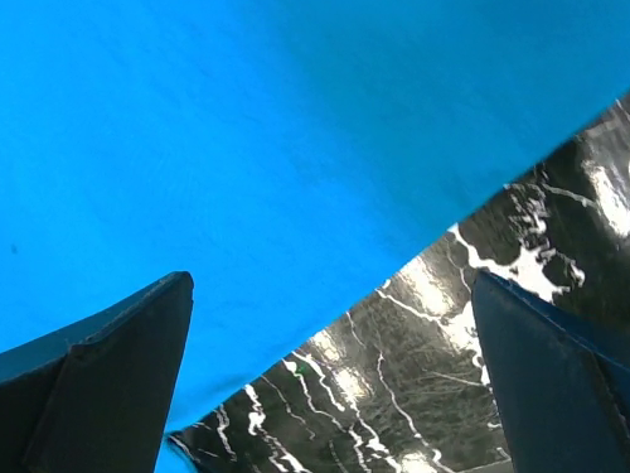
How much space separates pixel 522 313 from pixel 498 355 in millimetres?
21

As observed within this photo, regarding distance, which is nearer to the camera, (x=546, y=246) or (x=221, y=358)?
(x=546, y=246)

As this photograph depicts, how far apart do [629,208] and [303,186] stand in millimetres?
143

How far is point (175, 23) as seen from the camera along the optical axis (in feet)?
0.769

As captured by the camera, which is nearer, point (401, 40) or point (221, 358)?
point (401, 40)

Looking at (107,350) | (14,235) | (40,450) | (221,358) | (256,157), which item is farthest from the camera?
(14,235)

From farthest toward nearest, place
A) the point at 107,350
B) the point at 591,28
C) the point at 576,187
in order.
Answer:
1. the point at 576,187
2. the point at 591,28
3. the point at 107,350

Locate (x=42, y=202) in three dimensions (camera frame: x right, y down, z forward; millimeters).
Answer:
(-172, -22, 316)

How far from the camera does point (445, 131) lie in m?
0.208

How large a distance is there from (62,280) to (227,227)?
14.3cm

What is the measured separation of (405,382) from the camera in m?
0.271

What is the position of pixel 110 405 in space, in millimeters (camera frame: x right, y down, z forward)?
(-41, 33, 100)

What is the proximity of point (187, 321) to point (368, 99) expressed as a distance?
12.3 cm

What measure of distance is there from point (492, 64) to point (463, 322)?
0.402ft

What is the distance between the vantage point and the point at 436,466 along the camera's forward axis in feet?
0.940

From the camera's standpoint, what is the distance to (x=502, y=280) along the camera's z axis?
0.447 feet

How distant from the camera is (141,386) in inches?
4.55

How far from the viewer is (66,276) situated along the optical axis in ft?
1.095

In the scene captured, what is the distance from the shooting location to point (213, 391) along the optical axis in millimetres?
323

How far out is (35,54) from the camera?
0.895ft

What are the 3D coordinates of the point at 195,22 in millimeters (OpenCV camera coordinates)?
(-56, -101, 230)

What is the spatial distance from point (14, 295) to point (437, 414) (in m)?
0.302

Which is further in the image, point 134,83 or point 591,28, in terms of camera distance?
point 134,83
